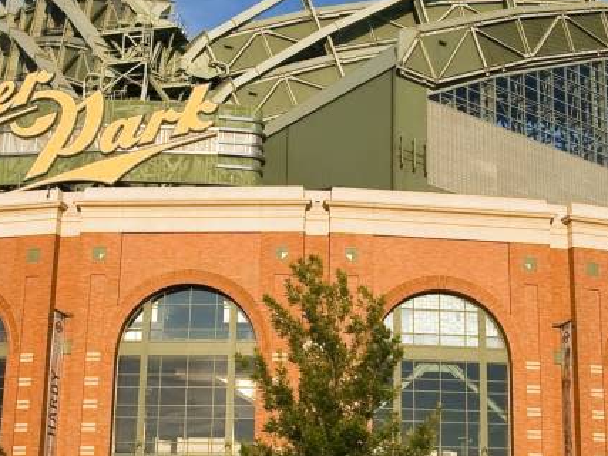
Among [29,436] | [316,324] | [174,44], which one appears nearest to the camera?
[316,324]

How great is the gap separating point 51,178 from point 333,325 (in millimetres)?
20939

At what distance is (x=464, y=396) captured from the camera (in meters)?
50.9

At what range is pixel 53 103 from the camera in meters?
59.2

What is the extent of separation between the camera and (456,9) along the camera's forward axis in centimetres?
7793

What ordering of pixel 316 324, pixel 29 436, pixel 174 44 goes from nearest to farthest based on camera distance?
pixel 316 324
pixel 29 436
pixel 174 44

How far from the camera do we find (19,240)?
173ft

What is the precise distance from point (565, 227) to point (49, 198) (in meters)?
20.7

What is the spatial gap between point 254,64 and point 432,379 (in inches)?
1115

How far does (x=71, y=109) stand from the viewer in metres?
58.3

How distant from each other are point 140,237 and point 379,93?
14.9 metres

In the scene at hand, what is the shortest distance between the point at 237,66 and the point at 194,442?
2892 cm

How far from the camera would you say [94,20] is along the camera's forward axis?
7488 centimetres

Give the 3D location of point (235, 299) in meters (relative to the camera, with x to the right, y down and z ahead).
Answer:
(-2.62, 2.76, 51.00)

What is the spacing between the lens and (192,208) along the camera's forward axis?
51.8 m

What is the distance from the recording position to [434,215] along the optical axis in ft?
171

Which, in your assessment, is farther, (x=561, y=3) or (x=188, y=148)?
(x=561, y=3)

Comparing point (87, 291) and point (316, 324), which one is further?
point (87, 291)

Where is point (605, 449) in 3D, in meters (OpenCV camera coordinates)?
(11.64, 8.54, 50.88)

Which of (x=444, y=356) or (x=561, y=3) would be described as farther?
(x=561, y=3)

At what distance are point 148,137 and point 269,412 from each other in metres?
14.5

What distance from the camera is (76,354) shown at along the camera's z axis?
166 feet

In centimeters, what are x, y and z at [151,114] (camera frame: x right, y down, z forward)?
(-663, -493, 5796)
